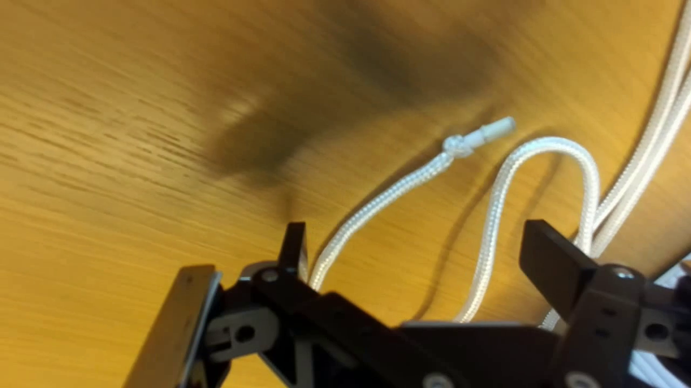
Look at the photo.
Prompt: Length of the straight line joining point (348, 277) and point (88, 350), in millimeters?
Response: About 123 mm.

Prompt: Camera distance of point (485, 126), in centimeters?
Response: About 16.3 cm.

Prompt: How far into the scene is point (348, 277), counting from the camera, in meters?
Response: About 0.194 m.

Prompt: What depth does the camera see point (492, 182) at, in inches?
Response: About 7.2 in.

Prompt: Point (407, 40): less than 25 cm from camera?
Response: Yes.

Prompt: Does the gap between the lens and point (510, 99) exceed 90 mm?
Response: Yes.

